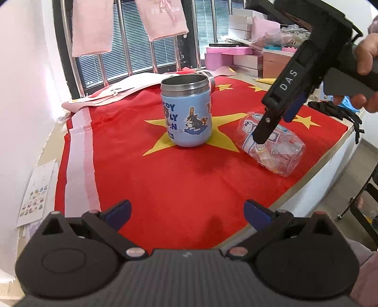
- the blue cup at x=186, y=111 - width: 7.4 cm
- max dimension of the blue cup at x=186, y=111: 12.4 cm
